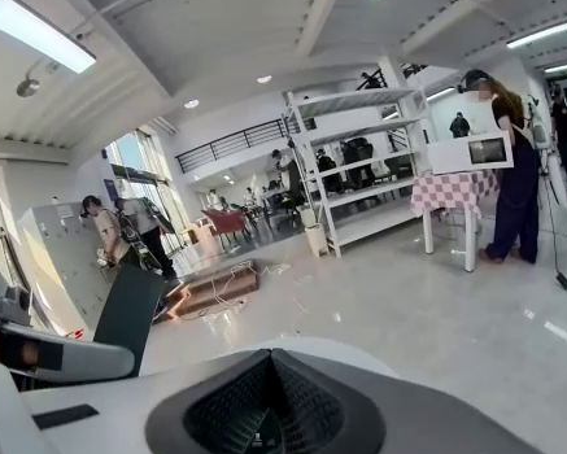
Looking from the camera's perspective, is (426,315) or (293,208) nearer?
(426,315)

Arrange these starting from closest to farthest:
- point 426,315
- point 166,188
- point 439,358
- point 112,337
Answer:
point 112,337, point 439,358, point 426,315, point 166,188

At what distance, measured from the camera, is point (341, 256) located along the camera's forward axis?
7.621 ft

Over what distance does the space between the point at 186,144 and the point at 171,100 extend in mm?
3732

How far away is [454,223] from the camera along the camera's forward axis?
2096mm

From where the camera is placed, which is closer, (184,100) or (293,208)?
(184,100)

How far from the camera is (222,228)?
360.0 centimetres

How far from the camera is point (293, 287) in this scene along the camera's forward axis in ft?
6.406

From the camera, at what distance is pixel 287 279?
215.7 centimetres

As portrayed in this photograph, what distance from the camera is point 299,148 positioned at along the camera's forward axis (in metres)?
2.408

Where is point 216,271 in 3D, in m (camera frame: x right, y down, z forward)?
(-0.935, 0.605, 2.559)

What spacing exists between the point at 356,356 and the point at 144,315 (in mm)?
345

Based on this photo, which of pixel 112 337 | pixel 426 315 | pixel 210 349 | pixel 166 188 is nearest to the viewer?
pixel 112 337

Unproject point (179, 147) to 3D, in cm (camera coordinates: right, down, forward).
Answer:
(-314.5, -254.8, 553.0)

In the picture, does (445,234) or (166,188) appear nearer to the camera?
(445,234)

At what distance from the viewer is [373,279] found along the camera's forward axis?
164.3cm

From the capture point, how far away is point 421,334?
3.031 ft

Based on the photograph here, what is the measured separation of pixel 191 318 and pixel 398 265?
2280 millimetres

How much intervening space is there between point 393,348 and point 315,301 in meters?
0.779

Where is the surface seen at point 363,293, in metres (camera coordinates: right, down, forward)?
(0.670, 0.535, 1.491)

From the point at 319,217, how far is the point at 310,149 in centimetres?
87.1

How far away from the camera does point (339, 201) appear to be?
224.1cm

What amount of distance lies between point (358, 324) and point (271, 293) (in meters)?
1.006
